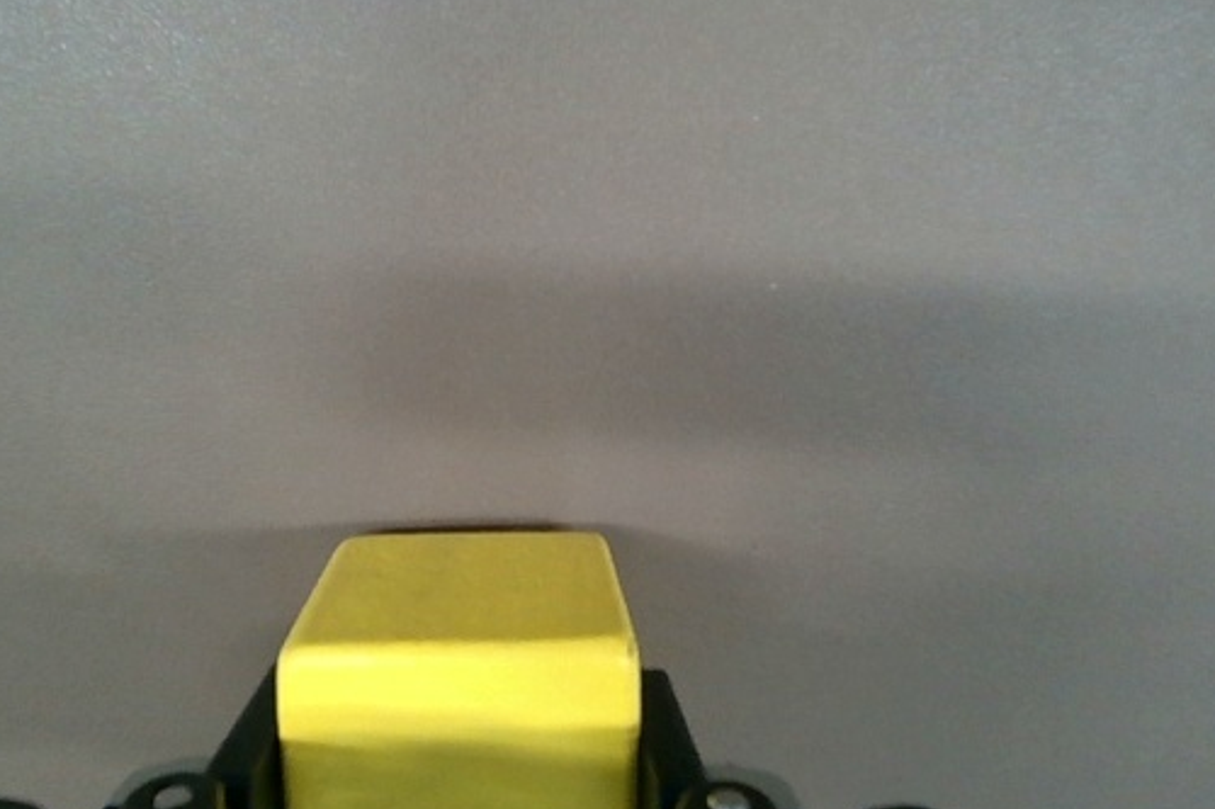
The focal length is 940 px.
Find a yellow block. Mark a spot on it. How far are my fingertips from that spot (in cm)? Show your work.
Where the fingertips would meet: at (476, 720), depth ≈ 16.4 cm
Yellow block: at (460, 666), depth ≈ 12.7 cm
Forward = object depth − fingertip depth = 12.7 − 16.4 = -3.7 cm
Right of the fingertips ≈ 0.0 cm
Down from the fingertips ≈ -2.1 cm
Straight-line distance = √(forward² + right² + down²) = √((-3.7)² + 0.0² + (-2.1)²) = 4.3 cm
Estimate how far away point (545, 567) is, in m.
0.157
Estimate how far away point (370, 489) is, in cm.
18.0
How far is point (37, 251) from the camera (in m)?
0.167
